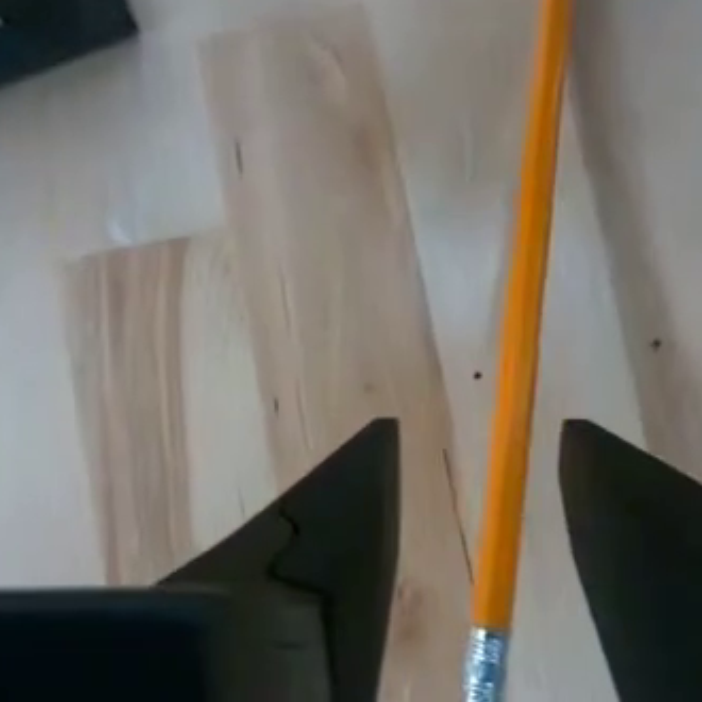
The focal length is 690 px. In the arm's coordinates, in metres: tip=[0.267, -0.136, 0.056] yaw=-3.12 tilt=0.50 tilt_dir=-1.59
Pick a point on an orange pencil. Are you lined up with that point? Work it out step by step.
Orange pencil: at (515, 352)
Spot straight below the gripper: (461, 444)
Offset right in the image ≈ 0.012 m
Offset up in the image ≈ 0.021 m
Image right, in the arm's axes = (cos(yaw), sin(yaw)) = (cos(-3.12), sin(-3.12)) = (-1.000, -0.022)
Image up, in the arm's axes = (-sin(yaw), cos(yaw)) = (0.022, -1.000)
Move = offset right * image right + offset up * image up = 0.012 * (-1.000, -0.022) + 0.021 * (0.022, -1.000) = (-0.012, -0.021) m
Target = tip + move = (0.267, -0.136) + (-0.012, -0.021) = (0.255, -0.157) m
Length of the move = sqrt((-0.012)^2 + (-0.021)^2) = 0.024 m
Lined up (within 0.02 m)? 0.024 >= 0.02, so no
